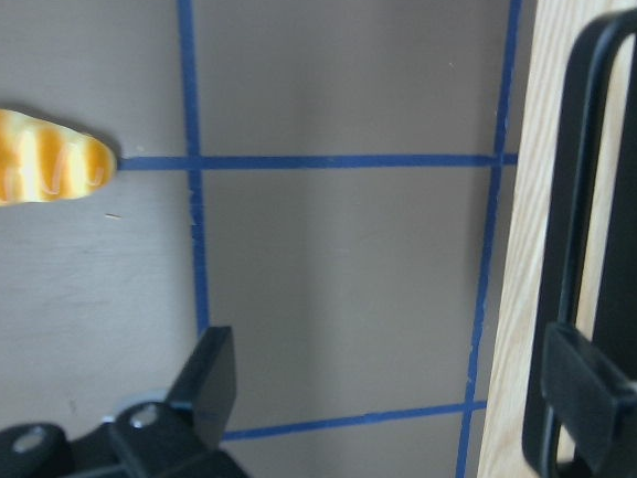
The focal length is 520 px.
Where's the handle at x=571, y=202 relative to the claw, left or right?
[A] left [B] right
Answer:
B
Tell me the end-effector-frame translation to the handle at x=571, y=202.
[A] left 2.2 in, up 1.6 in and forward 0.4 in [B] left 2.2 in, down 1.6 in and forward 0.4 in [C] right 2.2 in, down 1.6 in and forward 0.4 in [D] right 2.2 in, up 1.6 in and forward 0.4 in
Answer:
D
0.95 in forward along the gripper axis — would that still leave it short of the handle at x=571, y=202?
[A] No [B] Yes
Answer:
A
